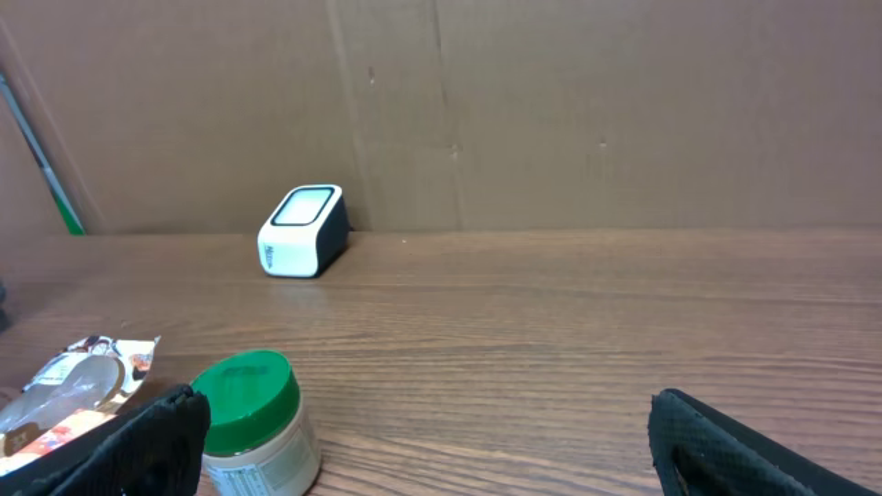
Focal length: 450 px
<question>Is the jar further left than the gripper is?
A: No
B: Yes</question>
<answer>B</answer>
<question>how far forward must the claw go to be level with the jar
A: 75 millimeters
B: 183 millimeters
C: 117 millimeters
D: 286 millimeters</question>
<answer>C</answer>
